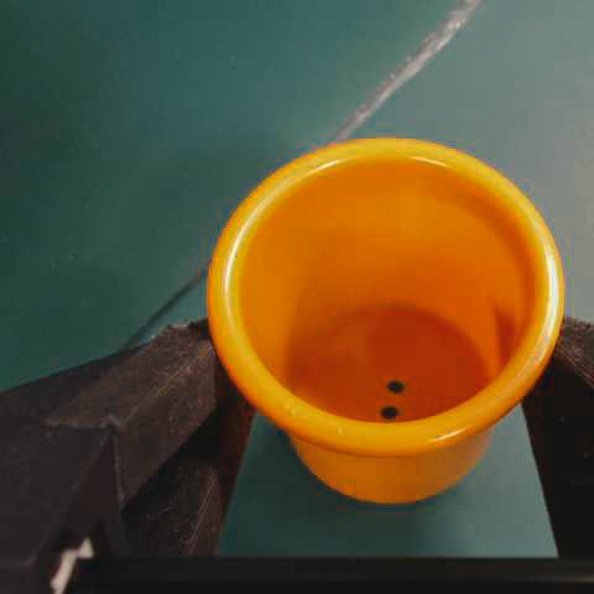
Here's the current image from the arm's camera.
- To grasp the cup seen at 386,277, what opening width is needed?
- I'd put it at 5.4 cm.
